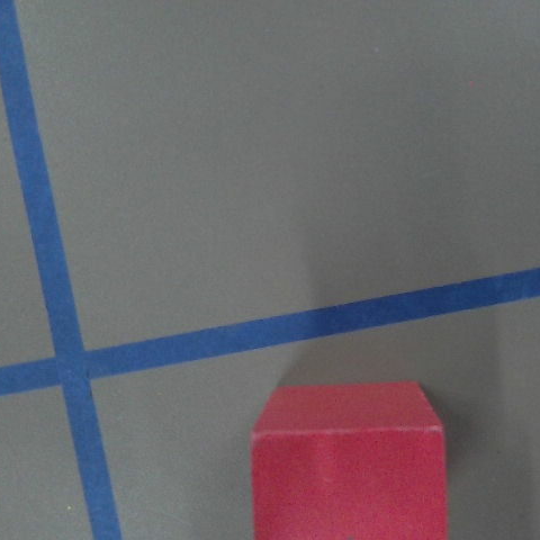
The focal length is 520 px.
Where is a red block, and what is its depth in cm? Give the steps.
Location: (348, 456)
Endpoints: (252, 461), (443, 461)
Size in the image = 443 − 252 = 191 px
Real size ≈ 5.0 cm
Distance = focal length × real size ÷ size in the image = 520 × 5.0 ÷ 191 = 13.6 cm
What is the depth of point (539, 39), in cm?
18.1
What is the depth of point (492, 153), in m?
0.183
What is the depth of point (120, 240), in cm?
18.4
